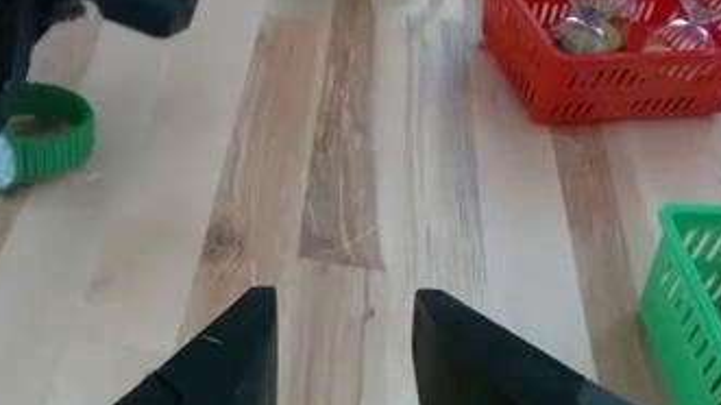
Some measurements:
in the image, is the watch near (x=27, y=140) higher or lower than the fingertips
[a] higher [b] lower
a
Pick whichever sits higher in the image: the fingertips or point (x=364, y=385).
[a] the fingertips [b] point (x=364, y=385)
a
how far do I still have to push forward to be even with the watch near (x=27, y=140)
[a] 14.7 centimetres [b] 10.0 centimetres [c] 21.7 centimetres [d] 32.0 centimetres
c
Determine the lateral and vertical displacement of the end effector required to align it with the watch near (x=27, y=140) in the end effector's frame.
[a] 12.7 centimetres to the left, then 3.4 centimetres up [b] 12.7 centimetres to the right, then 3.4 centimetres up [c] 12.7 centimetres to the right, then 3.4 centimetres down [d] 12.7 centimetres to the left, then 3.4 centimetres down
d
